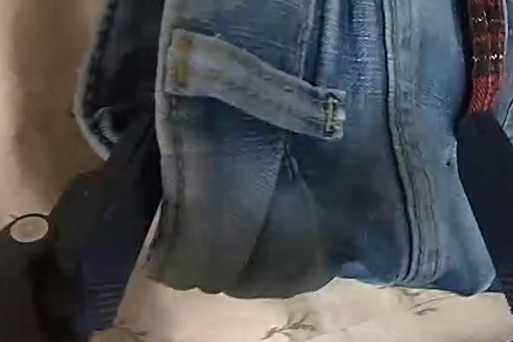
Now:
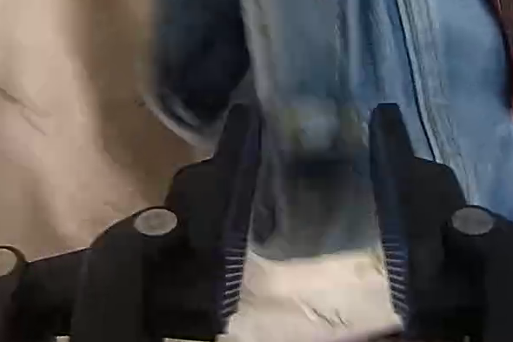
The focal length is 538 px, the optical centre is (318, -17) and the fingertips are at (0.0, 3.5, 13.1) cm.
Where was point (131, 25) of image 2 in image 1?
[78, 27]
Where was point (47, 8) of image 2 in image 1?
out of view
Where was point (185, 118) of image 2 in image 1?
[108, 137]
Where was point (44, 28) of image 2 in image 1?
out of view
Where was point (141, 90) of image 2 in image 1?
[73, 101]
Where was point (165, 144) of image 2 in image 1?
[82, 161]
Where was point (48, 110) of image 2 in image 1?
out of view
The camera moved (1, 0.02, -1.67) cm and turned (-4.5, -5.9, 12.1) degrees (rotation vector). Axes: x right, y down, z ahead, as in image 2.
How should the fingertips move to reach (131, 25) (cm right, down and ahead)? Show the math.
Same point in image 1: (78, 27)
Lens distortion: too large to triangulate
Depth ≈ 17.6 cm
Right of the camera ≈ -6.4 cm
Down from the camera ≈ 1.4 cm
From the fingertips = (right, down, depth) − fingertips = (-6.4, 1.4, 17.6) − (0.0, 3.5, 13.1) = (-6.4, -2.1, 4.5) cm
If I closed now, would that point be between the fingertips? no
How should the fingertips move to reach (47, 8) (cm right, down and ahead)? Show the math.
Same point in image 1: out of view, so can't triangulate
Depth ≈ 16.2 cm
Right of the camera ≈ -9.0 cm
Down from the camera ≈ 0.8 cm
From the fingertips = (right, down, depth) − fingertips = (-9.0, 0.8, 16.2) − (0.0, 3.5, 13.1) = (-9.0, -2.7, 3.1) cm
If I closed now, would that point be between the fingertips? no
